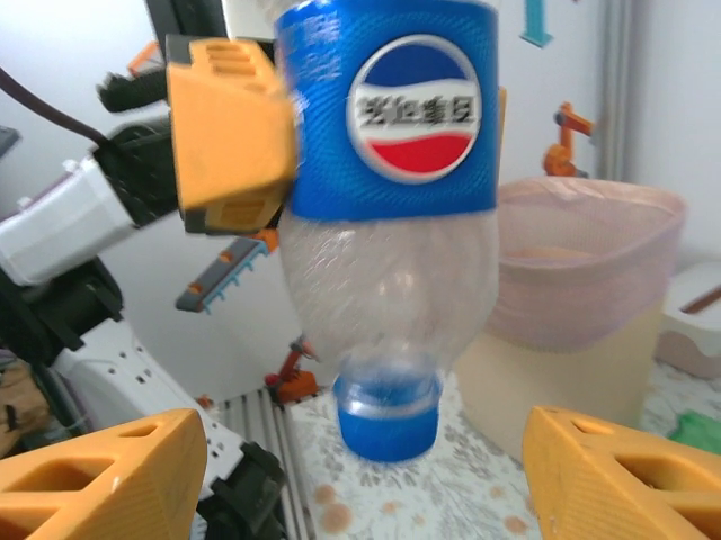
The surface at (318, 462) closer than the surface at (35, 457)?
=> Nope.
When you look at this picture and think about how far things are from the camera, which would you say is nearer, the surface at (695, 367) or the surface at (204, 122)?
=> The surface at (204, 122) is closest.
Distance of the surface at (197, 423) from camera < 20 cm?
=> Yep.
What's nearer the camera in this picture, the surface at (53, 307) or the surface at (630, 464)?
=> Closer: the surface at (630, 464)
